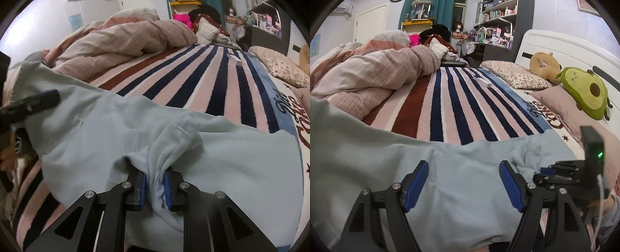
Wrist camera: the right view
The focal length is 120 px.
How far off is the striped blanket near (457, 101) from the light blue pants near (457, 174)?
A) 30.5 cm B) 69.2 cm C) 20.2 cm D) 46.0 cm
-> A
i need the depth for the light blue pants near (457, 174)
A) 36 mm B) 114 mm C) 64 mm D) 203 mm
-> D
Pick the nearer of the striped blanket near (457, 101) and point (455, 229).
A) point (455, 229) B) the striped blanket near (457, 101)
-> A
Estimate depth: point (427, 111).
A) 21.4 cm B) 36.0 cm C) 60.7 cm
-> B
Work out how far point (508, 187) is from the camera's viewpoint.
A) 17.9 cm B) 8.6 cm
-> B
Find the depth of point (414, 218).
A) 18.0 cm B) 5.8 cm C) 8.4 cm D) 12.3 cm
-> D
